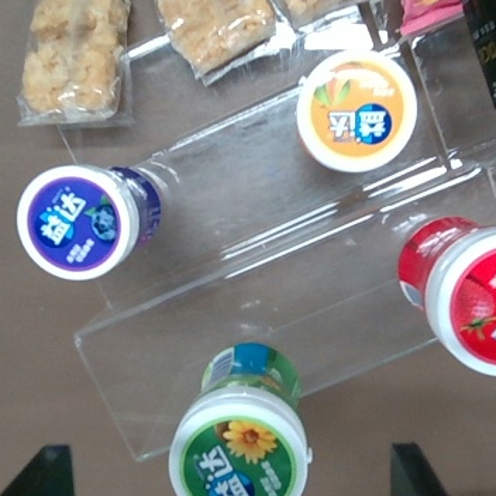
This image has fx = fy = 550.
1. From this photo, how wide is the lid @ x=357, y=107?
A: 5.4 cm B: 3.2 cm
A
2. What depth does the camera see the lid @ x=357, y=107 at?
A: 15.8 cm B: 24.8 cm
B
